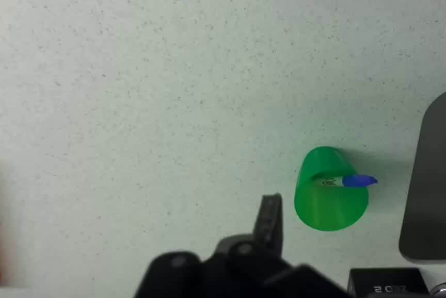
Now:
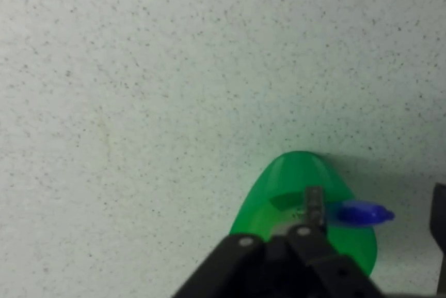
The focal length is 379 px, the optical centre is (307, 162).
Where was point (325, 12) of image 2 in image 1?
[344, 74]
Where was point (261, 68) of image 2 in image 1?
[308, 101]
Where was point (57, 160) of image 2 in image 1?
[187, 149]
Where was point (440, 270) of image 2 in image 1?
[404, 217]
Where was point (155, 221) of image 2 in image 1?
[238, 185]
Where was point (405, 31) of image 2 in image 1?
[386, 84]
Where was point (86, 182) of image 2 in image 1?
[202, 162]
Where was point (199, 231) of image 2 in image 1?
[263, 191]
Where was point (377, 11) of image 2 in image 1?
[372, 74]
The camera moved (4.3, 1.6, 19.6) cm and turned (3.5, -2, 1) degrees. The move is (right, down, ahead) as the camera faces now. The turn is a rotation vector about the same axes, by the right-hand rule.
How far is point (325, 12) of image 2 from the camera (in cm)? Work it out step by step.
In image 1: (344, 74)
Lens distortion: small
Without the rotation = (344, 74) rotated by (-3.5, 2, -1) degrees = (356, 97)
Disparity in y = 97 - 12 = 85 px
Pixels from centre = 97 - 162 = -65 px
Depth = (focal length * move down - pixels from centre * move ahead) / disparity = (379 * 1.6 - (-65) * 19.6) / 85 = (606.4 - (-1274)) / 85 = 1880.4 / 85 = 22.1 cm
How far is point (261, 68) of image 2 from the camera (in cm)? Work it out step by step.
In image 1: (308, 101)
Lens distortion: small
Without the rotation = (308, 101) rotated by (-3.5, 2, -1) degrees = (320, 124)
Disparity in x = 320 - 261 = 59 px
Pixels from centre = 320 - 307 = 13 px
Depth = (focal length * move right - pixels from centre * move ahead) / disparity = (379 * 4.3 - 13 * 19.6) / 59 = (1629.7 - 254.8) / 59 = 1374.9 / 59 = 23.3 cm
